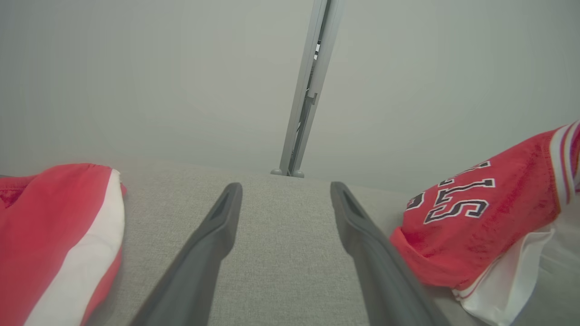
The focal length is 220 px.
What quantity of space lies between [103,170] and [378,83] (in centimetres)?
65.8

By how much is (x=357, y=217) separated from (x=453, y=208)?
239mm

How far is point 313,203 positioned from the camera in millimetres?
358

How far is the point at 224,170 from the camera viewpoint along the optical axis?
16.07 inches

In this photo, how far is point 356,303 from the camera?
0.700ft

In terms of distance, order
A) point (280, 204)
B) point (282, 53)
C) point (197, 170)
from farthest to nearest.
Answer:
point (282, 53) > point (197, 170) > point (280, 204)

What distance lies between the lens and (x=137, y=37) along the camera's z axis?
1.743 feet

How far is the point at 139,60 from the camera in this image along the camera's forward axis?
0.556m

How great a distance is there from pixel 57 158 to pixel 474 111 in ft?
4.303

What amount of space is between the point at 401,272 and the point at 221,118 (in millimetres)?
649

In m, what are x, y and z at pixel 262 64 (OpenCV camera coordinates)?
(-0.070, -0.288, 0.582)

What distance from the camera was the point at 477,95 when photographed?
65.4 centimetres

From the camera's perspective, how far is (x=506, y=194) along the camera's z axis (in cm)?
22.2

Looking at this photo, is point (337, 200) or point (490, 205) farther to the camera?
point (490, 205)

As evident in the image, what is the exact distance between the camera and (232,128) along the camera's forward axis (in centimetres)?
65.7

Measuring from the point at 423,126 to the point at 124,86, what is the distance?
0.876 meters

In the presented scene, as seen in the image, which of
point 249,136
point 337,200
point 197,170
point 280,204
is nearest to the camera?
point 337,200

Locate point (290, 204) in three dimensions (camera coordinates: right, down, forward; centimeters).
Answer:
(0.2, 4.8, 34.2)

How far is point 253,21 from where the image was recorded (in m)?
0.536

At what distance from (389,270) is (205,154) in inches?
27.37

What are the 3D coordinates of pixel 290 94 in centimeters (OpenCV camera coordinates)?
(0.5, -22.3, 62.3)

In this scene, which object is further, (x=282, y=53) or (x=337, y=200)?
(x=282, y=53)

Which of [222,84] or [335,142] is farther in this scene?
[335,142]
